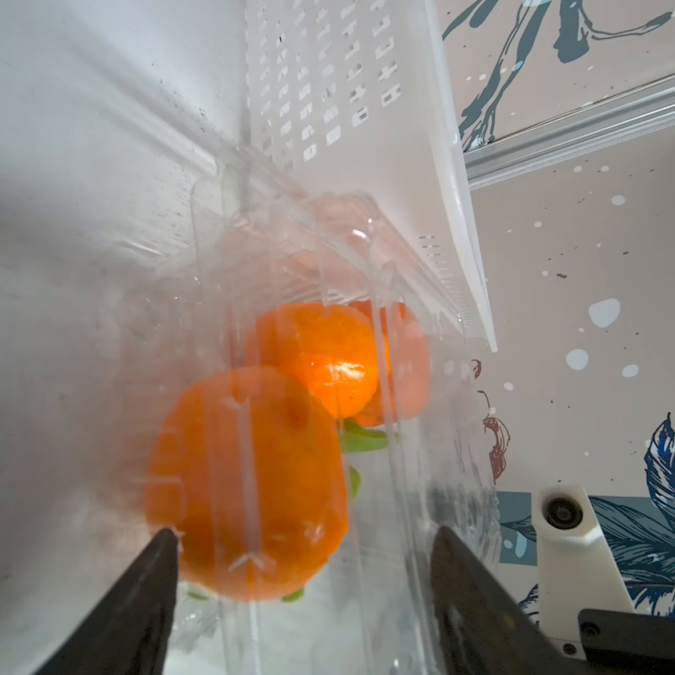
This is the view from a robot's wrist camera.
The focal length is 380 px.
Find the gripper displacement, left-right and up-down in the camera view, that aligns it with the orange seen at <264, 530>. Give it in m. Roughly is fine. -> 0.01m left and 0.01m up, then it's aligned.
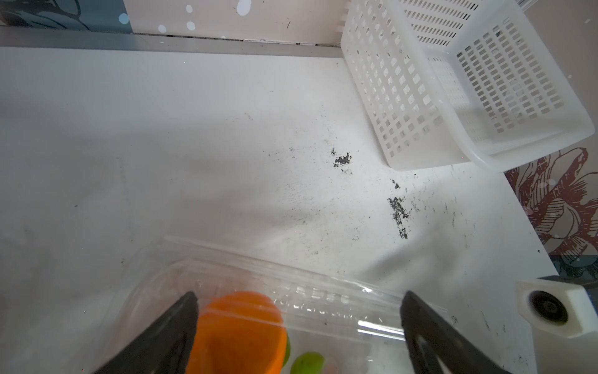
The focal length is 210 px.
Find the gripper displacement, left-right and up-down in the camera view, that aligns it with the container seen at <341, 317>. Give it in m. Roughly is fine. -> 0.04m right and 0.10m down, then it's aligned.
